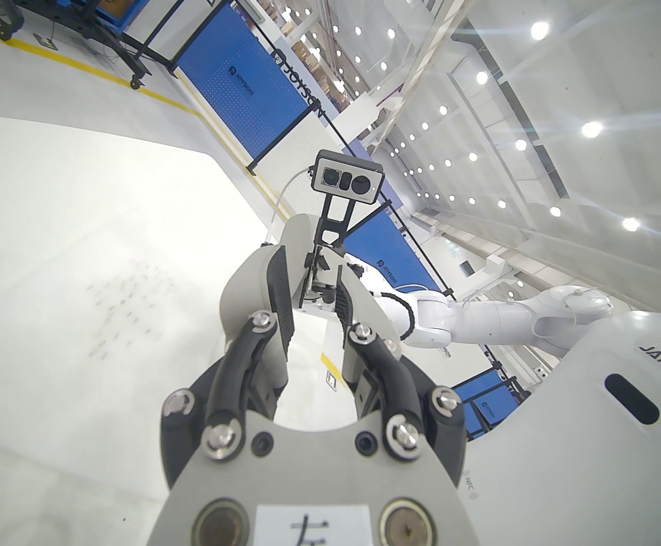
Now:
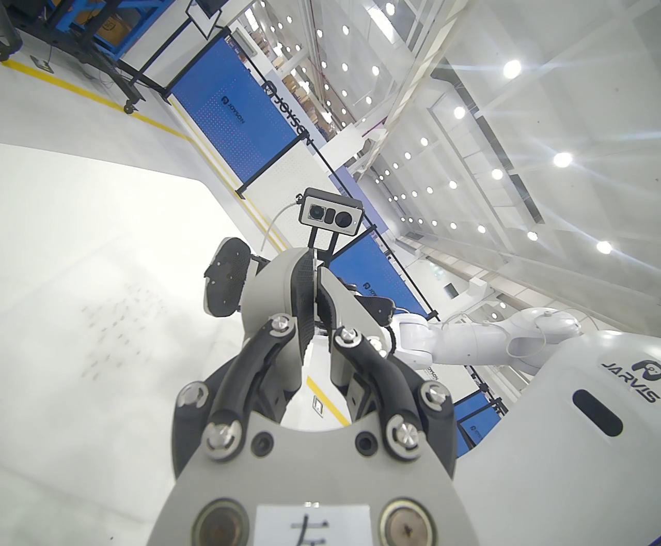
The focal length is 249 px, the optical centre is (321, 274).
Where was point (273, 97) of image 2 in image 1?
[283, 66]
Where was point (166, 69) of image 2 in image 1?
[170, 40]
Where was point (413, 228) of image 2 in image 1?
[429, 204]
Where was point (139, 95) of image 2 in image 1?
[145, 70]
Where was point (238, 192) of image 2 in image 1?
[249, 168]
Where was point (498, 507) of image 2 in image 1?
[519, 491]
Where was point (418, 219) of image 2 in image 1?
[435, 194]
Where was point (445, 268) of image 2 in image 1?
[462, 245]
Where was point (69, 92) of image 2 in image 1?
[74, 69]
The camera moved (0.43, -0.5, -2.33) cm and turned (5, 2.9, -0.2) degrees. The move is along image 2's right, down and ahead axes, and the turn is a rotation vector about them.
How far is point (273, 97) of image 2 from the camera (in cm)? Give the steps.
Match in image 1: (283, 66)
Lens distortion: too large to triangulate
Depth ≈ 298.4 cm
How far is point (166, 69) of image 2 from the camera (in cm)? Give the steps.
Match in image 1: (170, 40)
Lens distortion: too large to triangulate
Depth ≈ 270.8 cm
